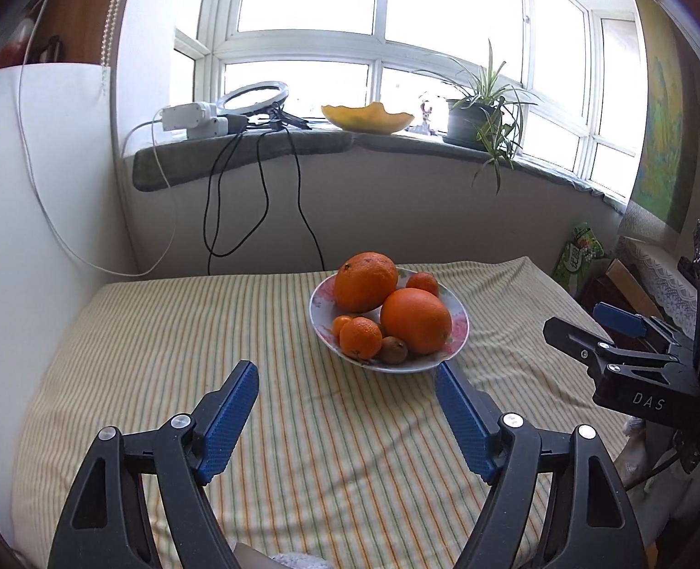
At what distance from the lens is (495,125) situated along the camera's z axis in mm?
425

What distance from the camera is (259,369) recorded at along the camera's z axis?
259 millimetres

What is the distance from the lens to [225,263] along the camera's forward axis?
1.722 ft

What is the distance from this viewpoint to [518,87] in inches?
41.63

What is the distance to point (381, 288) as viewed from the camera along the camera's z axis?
11.22 inches

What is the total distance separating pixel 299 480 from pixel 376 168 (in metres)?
0.490

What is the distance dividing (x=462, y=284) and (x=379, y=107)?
0.329m

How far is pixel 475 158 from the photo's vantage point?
0.511 m

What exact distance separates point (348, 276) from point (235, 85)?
1163 millimetres

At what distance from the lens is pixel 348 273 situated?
0.292 meters

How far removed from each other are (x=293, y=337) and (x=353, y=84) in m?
1.191

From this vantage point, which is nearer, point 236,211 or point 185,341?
point 185,341

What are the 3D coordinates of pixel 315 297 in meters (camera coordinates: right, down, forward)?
(-0.039, 0.015, 0.310)

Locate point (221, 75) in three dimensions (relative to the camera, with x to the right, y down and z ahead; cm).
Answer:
(-53.6, -88.4, 84.5)

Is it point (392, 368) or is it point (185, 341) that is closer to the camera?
point (392, 368)

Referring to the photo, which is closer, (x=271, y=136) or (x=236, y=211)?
(x=271, y=136)

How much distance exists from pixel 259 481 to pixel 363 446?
0.285 ft

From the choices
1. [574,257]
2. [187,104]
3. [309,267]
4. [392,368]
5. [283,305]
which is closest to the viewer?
[392,368]

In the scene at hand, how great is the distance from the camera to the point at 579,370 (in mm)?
262

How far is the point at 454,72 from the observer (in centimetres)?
98.3

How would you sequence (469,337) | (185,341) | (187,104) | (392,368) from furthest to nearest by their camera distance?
(187,104)
(469,337)
(185,341)
(392,368)

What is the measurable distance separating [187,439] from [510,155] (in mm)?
548

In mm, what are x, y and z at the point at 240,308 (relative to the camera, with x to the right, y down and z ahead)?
(-137, 29, 330)
